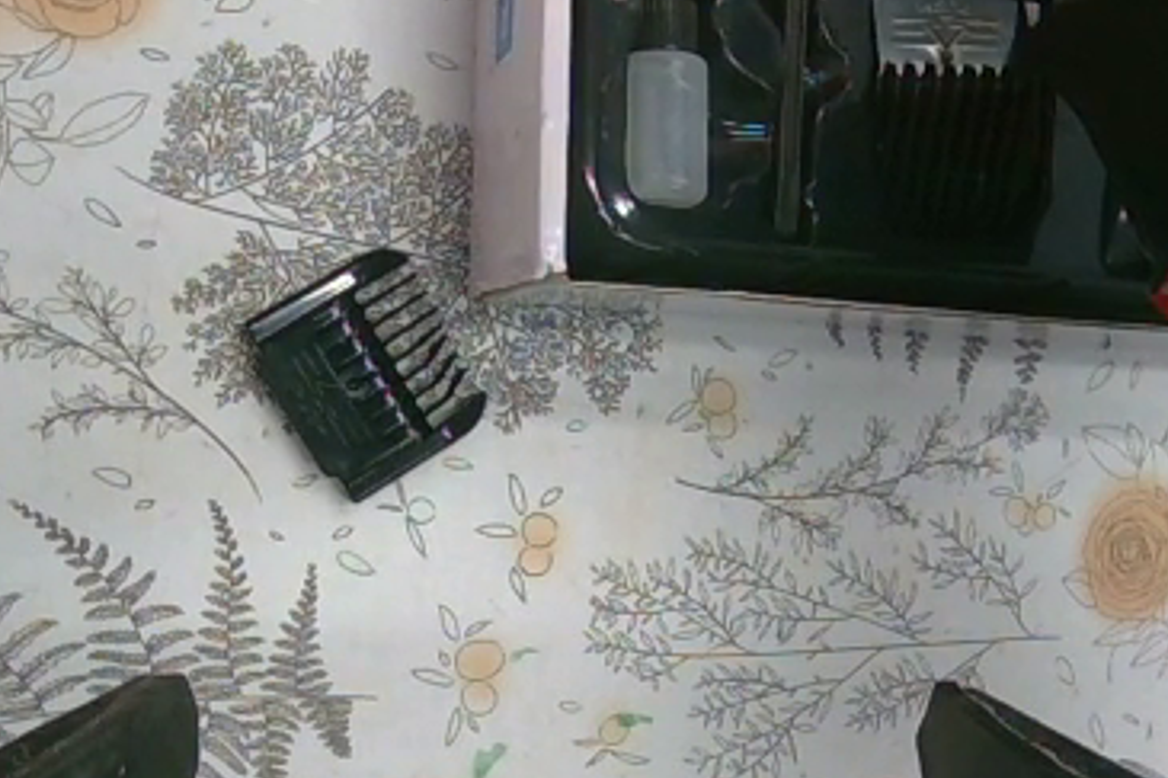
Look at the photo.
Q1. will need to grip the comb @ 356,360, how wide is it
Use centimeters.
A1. Somewhere near 4.6 centimeters.

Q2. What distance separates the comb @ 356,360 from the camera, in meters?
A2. Somewhere near 0.295 meters.

